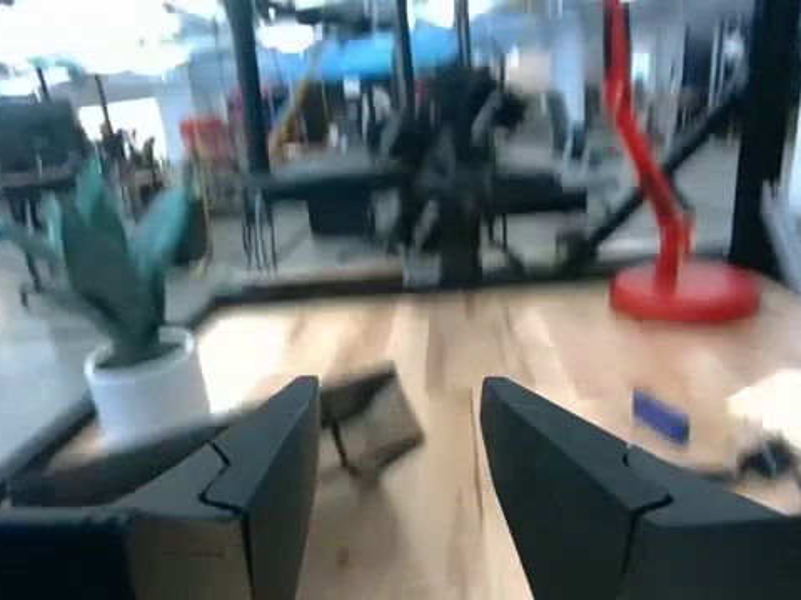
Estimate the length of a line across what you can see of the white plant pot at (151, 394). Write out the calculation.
Actual span ≈ 9.0 cm
Opposite edges: (93, 400), (202, 372)
Apparent span = √((202 − 93)² + (400 − 372)²) = 113 px
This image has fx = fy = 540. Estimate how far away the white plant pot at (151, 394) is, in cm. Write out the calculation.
Distance = focal length × actual span ÷ apparent span = 540 × 9.0 ÷ 113 = 43.0 cm
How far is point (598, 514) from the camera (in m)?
0.07
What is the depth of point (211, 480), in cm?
6.4
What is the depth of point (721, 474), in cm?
28.6
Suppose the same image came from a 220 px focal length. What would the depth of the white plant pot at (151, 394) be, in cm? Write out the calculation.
Distance = focal length × actual span ÷ apparent span = 220 × 9.0 ÷ 113 = 17.5 cm
